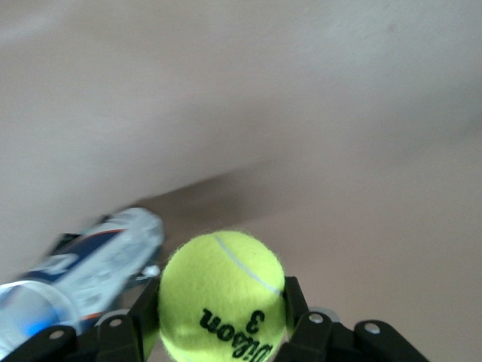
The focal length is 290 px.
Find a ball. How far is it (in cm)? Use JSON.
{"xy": [222, 299], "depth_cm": 11.9}
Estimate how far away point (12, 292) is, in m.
0.233
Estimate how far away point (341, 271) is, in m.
0.431
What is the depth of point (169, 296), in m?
0.124
